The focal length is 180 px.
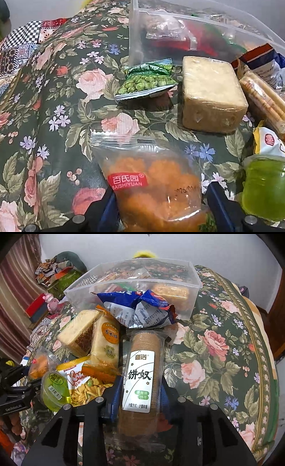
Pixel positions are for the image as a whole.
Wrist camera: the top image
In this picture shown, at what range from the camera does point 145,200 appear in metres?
0.086

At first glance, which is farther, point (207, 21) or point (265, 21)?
point (265, 21)

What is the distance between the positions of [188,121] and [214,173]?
0.163 feet

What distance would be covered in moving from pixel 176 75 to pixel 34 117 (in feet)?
0.621

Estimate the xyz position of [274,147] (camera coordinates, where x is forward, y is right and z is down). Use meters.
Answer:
(0.112, 0.108, 0.022)

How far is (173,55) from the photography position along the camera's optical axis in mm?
206

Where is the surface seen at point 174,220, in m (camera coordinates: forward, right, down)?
(0.079, 0.015, 0.054)

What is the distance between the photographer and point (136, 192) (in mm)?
89

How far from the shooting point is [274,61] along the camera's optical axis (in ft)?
0.470

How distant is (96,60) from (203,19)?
13.7 cm

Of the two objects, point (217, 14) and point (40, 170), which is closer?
point (40, 170)

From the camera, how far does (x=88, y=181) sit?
4.80 inches

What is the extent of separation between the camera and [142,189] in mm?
90

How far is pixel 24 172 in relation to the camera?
0.155 meters

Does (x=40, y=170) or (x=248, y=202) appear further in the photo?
(x=40, y=170)

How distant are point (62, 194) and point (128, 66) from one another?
0.165m

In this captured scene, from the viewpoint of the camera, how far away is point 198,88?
13.8cm
